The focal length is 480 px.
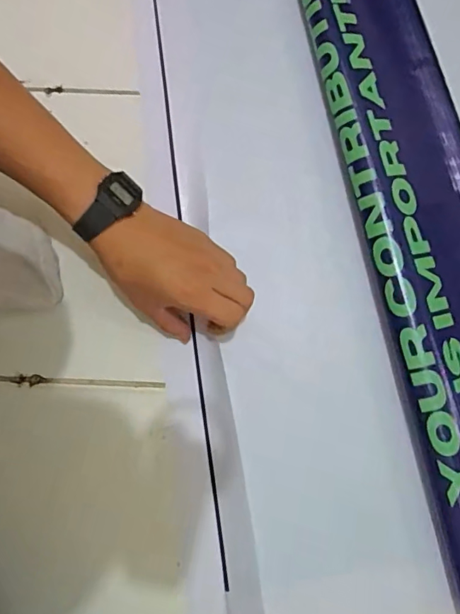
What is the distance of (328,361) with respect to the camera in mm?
486

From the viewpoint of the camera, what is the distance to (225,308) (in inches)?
15.55

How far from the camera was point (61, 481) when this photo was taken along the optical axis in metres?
0.448

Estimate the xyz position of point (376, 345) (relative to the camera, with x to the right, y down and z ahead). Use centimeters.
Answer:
(14.4, 3.7, 47.4)

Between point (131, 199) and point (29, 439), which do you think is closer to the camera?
point (131, 199)

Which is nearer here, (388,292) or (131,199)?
(131,199)

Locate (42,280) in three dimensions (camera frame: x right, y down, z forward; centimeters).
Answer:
(-17.7, -2.6, 45.6)

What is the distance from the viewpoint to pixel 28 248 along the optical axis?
455mm

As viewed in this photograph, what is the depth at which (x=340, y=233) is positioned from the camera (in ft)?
1.625

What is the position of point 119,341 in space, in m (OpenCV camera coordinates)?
(-0.107, 0.032, 0.470)

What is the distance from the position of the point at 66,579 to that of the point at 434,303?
0.408 meters

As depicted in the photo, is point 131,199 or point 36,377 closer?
point 131,199

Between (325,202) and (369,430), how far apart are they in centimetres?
23.4

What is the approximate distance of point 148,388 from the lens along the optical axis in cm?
46.2

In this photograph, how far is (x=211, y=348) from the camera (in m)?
0.459

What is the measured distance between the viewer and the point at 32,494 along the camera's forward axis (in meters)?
0.443

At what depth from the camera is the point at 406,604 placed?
1.397ft

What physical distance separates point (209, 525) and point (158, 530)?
4.5 centimetres

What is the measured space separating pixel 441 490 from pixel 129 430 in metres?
0.279

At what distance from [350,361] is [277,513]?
0.517 feet

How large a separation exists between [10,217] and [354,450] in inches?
15.60
